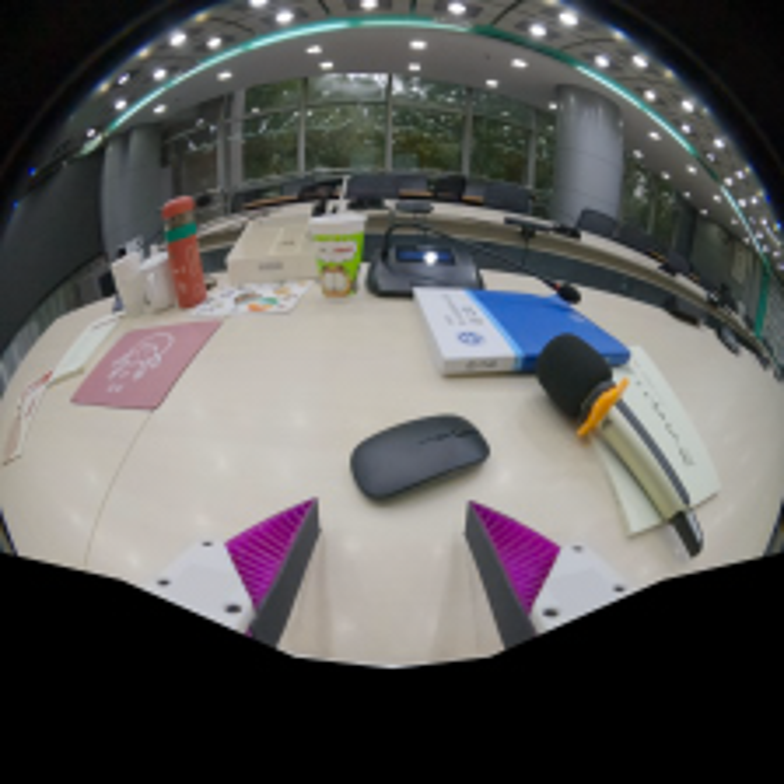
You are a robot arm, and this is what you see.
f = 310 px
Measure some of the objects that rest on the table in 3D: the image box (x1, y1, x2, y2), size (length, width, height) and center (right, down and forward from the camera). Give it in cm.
black computer mouse: [350, 416, 490, 500], [10.4, 5.2, 2.3], [2.1, 5.1, 23.4] cm

